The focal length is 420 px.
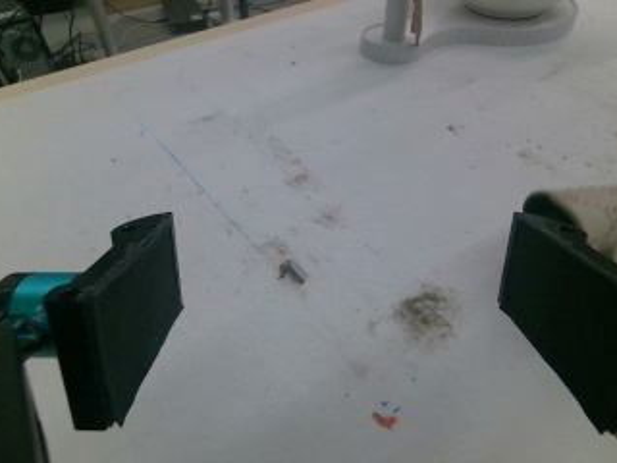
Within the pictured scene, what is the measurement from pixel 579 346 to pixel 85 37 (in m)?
2.155

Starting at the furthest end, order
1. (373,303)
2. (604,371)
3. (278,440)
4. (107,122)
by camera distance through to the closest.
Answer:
(107,122) > (373,303) > (278,440) > (604,371)

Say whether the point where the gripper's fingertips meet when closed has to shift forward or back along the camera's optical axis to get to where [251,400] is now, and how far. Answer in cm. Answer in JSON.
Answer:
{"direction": "forward", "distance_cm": 4.7}

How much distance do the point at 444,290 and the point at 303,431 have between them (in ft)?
0.300

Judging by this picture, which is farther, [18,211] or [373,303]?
[18,211]

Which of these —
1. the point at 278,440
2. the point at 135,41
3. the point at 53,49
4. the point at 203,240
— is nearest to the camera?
the point at 278,440

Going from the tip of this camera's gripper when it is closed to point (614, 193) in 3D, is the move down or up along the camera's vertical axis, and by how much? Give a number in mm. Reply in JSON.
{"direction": "up", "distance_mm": 22}

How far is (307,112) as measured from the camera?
1.011 ft

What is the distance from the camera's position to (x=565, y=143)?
0.926 feet

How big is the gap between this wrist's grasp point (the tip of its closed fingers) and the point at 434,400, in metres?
0.085

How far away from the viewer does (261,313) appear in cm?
18.7

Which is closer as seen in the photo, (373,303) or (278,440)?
(278,440)

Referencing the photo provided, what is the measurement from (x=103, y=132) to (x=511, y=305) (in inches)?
11.26

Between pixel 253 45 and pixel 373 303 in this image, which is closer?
pixel 373 303

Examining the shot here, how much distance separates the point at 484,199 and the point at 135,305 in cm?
21.3

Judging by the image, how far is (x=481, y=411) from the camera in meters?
0.157

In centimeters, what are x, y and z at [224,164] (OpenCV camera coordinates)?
(-5.3, -4.2, 26.4)

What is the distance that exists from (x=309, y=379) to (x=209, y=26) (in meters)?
2.172

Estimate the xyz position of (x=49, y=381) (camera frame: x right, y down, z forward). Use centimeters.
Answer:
(-10.5, 6.0, 16.5)

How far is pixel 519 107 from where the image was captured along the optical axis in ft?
1.038

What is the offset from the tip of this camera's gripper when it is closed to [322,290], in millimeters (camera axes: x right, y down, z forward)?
(-2, 21, 84)

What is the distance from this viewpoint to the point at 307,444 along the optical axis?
0.148 meters

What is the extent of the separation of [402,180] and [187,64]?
0.756ft

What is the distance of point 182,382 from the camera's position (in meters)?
0.164

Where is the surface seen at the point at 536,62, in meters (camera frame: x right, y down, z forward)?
(0.202, -0.149, 0.370)

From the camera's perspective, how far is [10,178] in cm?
25.6

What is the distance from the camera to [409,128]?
0.294 m
